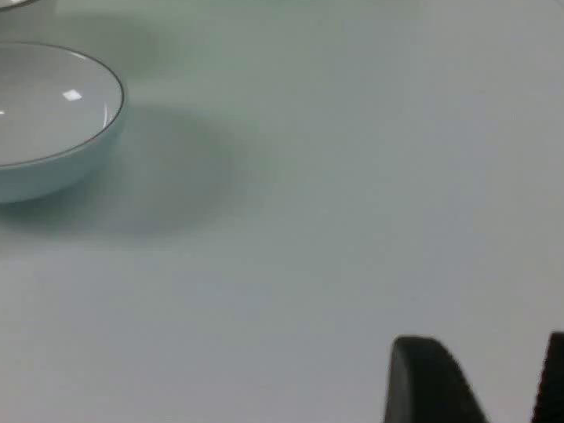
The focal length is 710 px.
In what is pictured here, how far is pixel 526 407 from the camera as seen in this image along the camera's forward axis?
11.17 inches

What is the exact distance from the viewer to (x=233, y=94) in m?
0.469

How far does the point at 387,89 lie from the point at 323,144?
0.087m

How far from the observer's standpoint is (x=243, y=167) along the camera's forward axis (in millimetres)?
401

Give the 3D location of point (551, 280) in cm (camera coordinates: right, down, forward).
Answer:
(12.7, 3.2, 34.6)

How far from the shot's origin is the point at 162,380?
0.279 meters

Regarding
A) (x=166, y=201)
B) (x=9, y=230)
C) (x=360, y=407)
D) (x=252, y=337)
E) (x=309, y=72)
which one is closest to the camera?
(x=360, y=407)

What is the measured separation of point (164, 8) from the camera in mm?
577

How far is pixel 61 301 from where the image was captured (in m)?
0.307

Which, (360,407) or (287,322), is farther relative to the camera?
(287,322)

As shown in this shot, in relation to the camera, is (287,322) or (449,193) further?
(449,193)

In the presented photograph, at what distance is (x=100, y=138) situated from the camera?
343 mm

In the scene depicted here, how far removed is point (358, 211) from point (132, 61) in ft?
0.709

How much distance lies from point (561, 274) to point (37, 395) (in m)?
0.244

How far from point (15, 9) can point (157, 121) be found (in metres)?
0.109

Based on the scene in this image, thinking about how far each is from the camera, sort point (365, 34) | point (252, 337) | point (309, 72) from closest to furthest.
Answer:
point (252, 337) → point (309, 72) → point (365, 34)

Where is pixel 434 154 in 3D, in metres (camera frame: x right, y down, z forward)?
(0.090, -0.034, 0.427)

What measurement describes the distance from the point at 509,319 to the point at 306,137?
0.167 meters

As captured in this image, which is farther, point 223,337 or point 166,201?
point 166,201

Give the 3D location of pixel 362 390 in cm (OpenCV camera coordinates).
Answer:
(3.1, 7.0, 28.4)

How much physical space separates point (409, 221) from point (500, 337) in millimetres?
82

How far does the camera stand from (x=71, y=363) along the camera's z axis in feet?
0.923

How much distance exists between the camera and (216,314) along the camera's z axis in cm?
30.9
